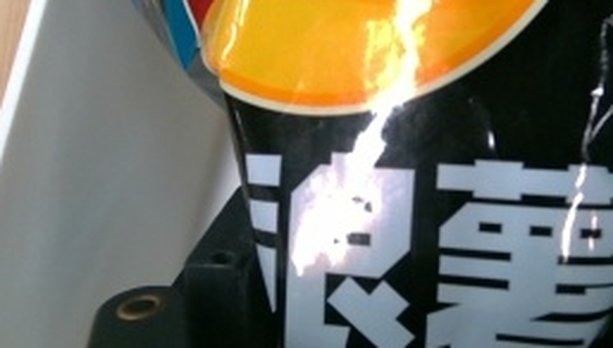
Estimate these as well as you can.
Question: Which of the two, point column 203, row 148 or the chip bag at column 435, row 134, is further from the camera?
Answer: point column 203, row 148

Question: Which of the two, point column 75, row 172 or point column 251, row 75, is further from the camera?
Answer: point column 75, row 172

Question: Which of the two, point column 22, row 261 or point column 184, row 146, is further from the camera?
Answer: point column 184, row 146

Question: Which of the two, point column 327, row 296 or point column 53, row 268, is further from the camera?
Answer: point column 53, row 268

